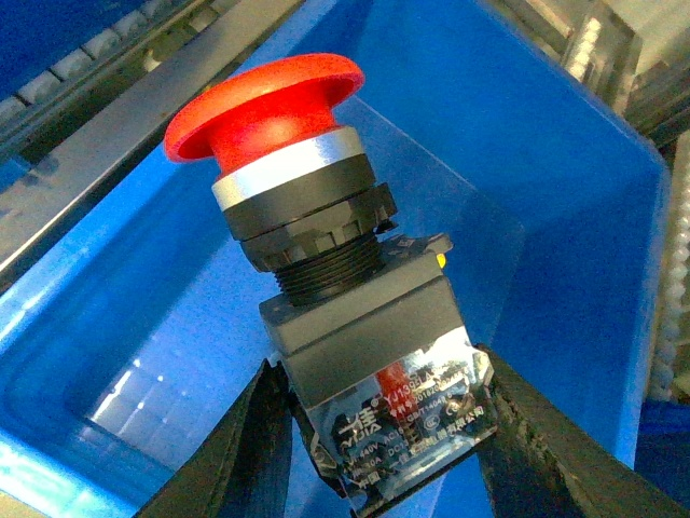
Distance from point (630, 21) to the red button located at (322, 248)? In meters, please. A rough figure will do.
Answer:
It comes to 1.03 meters.
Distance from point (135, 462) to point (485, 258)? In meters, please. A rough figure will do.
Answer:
It comes to 0.40 meters.
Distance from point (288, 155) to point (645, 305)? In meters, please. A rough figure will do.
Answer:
It comes to 0.36 meters.
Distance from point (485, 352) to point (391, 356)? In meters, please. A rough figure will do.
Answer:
It comes to 0.02 meters.
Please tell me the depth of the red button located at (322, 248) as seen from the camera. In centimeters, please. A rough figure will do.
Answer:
I'd estimate 7 centimeters.
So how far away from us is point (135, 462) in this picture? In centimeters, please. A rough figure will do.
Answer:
Its depth is about 29 centimeters.
